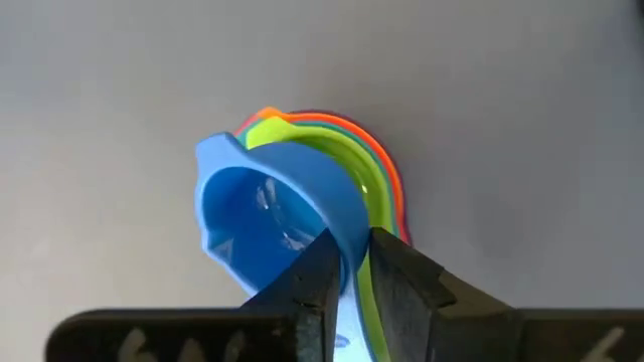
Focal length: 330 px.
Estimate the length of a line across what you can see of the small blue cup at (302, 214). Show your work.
Real size ≈ 6.1 cm
Edge pixels: (196, 214), (366, 214)
Apparent size = 366 - 196 = 170 px
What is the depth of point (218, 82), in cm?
20.8
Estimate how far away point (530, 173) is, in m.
0.172
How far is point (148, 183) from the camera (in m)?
0.231
